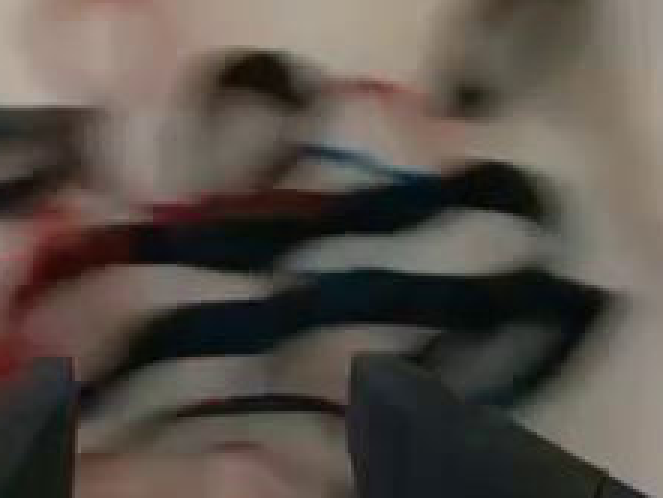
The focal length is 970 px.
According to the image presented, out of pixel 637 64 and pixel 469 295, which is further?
pixel 637 64

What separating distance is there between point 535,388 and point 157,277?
9.9cm

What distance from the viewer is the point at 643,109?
11.24 inches

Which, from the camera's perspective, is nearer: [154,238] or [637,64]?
[154,238]

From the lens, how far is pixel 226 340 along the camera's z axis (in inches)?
9.70

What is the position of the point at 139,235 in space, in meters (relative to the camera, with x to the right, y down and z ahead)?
(-0.050, -0.003, 0.248)

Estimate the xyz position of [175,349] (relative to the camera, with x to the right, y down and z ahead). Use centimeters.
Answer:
(-4.0, 2.5, 24.3)

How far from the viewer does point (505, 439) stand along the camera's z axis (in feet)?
0.286

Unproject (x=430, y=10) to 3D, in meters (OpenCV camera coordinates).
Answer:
(0.026, -0.067, 0.282)

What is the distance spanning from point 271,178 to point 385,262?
0.121 ft

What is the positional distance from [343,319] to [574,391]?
60mm

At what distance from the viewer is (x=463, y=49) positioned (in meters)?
0.280

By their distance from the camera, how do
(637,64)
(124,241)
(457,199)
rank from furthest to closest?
(637,64) → (457,199) → (124,241)

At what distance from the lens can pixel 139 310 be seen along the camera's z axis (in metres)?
0.244

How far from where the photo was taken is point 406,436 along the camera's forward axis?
0.298ft

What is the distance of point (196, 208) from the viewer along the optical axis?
0.832 ft

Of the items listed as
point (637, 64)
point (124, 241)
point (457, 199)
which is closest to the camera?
point (124, 241)

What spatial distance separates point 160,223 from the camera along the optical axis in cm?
24.9

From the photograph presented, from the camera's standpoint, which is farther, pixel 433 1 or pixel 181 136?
pixel 433 1

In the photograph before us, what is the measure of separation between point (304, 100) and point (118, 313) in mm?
77

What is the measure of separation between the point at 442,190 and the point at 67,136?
100mm

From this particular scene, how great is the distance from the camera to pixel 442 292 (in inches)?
10.25

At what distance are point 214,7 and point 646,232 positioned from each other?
13.0 cm
